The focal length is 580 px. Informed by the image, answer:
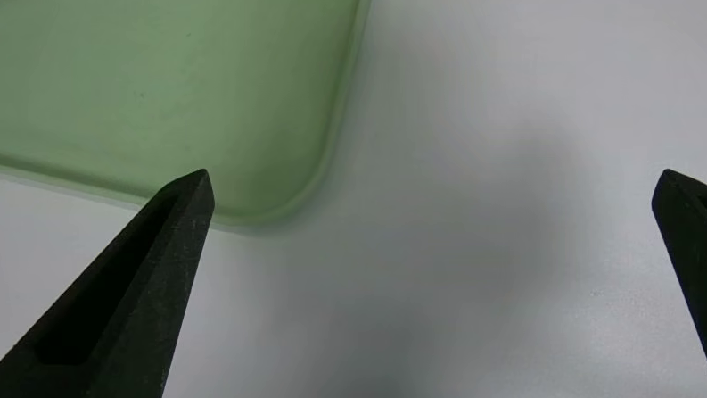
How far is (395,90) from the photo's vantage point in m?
0.223

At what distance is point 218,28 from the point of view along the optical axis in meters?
0.240

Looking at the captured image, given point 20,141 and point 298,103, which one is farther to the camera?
point 20,141

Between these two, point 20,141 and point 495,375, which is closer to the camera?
point 495,375

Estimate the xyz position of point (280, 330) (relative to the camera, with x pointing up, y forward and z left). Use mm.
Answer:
(-50, 219, 27)

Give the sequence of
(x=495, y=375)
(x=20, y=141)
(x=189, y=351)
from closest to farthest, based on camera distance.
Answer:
(x=495, y=375) → (x=189, y=351) → (x=20, y=141)

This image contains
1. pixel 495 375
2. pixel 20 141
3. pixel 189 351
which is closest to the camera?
pixel 495 375

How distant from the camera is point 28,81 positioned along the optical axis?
10.01 inches

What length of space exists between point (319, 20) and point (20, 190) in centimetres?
14.4

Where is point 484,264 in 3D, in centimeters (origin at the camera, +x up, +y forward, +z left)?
(-2.4, 20.8, -4.8)

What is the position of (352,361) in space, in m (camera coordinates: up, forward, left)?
(-0.060, 0.212, 0.000)

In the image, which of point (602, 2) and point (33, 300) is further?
point (33, 300)

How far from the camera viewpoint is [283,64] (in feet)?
0.763

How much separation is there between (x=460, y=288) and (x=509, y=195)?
1.51 inches

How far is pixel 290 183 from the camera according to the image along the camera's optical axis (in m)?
0.225

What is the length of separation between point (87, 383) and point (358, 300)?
0.147 meters

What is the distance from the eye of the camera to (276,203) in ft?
0.740

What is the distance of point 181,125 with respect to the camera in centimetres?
23.8

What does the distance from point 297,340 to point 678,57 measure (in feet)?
0.571

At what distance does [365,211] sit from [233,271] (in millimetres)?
57

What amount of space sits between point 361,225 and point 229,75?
0.268 ft

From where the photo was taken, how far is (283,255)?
8.78 inches

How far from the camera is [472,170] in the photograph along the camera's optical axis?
21.3 cm
